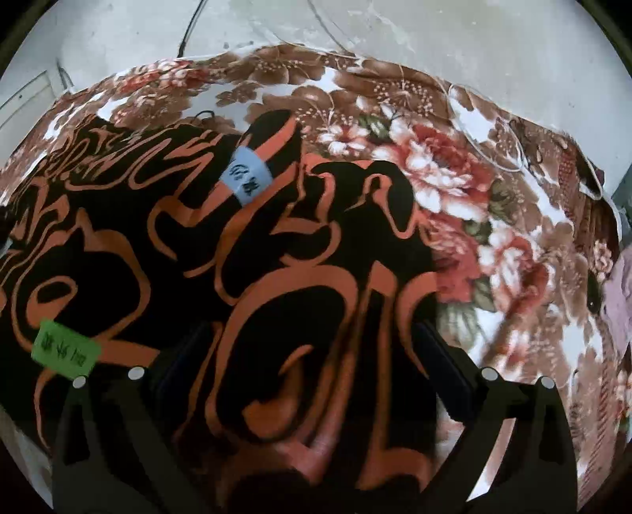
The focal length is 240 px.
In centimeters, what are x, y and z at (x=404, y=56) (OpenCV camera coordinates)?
(18.1, -40.5, 34.0)

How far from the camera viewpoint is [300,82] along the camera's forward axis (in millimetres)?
331

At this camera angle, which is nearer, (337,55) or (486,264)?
(486,264)

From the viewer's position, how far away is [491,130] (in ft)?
1.054

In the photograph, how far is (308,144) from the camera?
278 millimetres

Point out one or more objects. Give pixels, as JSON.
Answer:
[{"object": "green tag", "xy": [65, 347]}, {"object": "blue tag", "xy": [247, 178]}]

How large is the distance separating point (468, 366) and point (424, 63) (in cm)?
53.4

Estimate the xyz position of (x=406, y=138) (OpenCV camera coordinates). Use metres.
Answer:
(0.127, -0.166, 0.295)

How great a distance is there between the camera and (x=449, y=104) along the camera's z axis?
316 mm

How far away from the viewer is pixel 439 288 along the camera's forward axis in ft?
0.609

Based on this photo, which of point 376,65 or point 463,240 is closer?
point 463,240

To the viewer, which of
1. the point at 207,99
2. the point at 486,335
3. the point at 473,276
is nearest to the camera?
the point at 486,335

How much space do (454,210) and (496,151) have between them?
0.718 feet

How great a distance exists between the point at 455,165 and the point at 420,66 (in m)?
0.265

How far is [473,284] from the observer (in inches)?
7.70

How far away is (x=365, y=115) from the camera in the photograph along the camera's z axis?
30.3cm

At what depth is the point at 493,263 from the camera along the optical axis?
0.214 m
